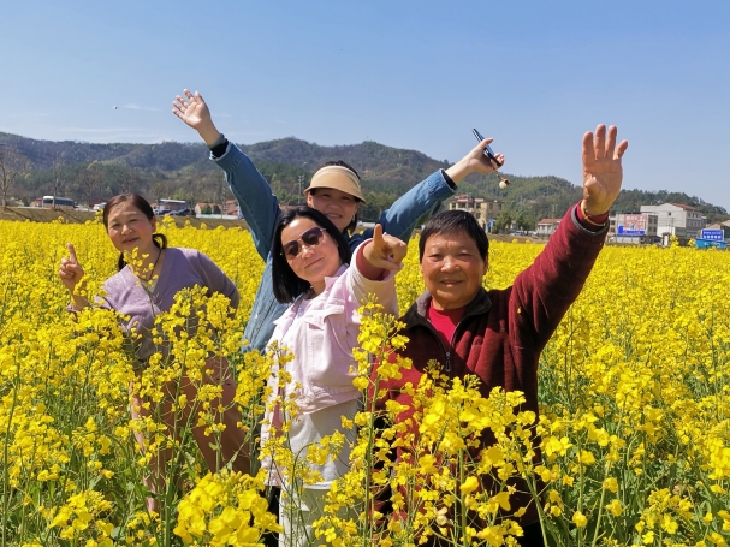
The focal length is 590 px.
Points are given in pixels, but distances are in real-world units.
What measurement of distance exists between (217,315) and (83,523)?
2.92 ft

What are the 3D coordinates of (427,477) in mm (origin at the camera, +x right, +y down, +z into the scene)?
(173, 570, 1674)

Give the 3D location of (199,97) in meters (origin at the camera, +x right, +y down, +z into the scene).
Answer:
(-0.90, -0.95, 3.11)

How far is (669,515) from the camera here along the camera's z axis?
1.71 m

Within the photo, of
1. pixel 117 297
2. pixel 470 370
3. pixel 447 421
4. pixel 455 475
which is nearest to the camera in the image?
pixel 447 421

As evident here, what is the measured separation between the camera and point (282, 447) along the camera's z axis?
1635 mm

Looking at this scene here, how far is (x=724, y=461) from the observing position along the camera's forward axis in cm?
154

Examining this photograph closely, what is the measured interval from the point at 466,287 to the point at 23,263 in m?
5.12

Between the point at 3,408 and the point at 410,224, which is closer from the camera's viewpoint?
the point at 3,408

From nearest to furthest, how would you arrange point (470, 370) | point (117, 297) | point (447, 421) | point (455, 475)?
point (447, 421), point (455, 475), point (470, 370), point (117, 297)

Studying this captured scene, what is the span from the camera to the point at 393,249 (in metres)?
1.96

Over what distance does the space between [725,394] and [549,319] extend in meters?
1.61

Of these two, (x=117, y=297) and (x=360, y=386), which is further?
(x=117, y=297)

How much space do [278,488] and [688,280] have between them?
21.3 feet

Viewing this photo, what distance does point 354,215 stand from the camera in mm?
3052

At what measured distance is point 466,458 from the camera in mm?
1751

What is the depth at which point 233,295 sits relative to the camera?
3.22 meters

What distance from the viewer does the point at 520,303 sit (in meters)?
2.06

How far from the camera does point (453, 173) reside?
10.4 ft

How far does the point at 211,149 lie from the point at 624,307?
3119 mm

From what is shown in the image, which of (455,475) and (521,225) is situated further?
(521,225)

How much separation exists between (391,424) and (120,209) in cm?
192

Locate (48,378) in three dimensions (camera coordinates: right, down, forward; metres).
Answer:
(-1.31, 0.43, 2.37)
